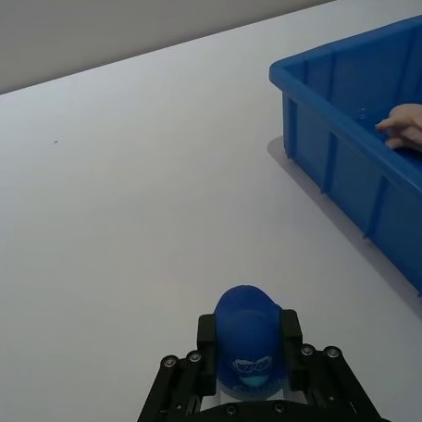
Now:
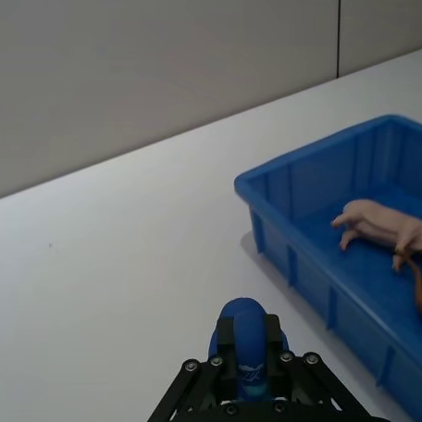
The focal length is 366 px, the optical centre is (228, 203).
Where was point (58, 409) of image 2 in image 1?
[65, 298]
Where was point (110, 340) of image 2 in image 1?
[122, 235]
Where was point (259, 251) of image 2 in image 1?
[289, 156]
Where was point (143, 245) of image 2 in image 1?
[160, 146]
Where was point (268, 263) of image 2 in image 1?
[298, 170]
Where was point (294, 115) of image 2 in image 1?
[331, 26]
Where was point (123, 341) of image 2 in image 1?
[136, 238]
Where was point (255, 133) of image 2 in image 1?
[287, 42]
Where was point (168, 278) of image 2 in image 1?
[187, 179]
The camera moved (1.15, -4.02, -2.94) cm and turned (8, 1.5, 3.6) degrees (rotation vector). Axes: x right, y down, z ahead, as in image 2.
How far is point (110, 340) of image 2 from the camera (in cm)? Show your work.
Match in image 1: (122, 235)
Lens distortion: small
With the camera's turn undone = (122, 235) rotated by (-8, -1.5, -3.6) degrees = (113, 295)
Disparity in y = 295 - 340 = -45 px
Pixels from centre = 295 - 203 = 92 px
Depth = (focal length * move down - pixels from centre * move ahead) / disparity = (366 * (-4.02) - 92 * (-2.94)) / (-45) = (-1471.32 - (-270.48)) / (-45) = -1200.84 / (-45) = 26.7 cm
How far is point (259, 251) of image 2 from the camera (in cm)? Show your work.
Match in image 1: (289, 156)
Lens distortion: small
With the camera's turn undone = (289, 156) rotated by (-8, -1.5, -3.6) degrees = (277, 204)
Disparity in y = 204 - 251 = -47 px
Pixels from centre = 204 - 203 = 1 px
Depth = (focal length * move down - pixels from centre * move ahead) / disparity = (366 * (-4.02) - 1 * (-2.94)) / (-47) = (-1471.32 - (-2.94)) / (-47) = -1468.38 / (-47) = 31.2 cm
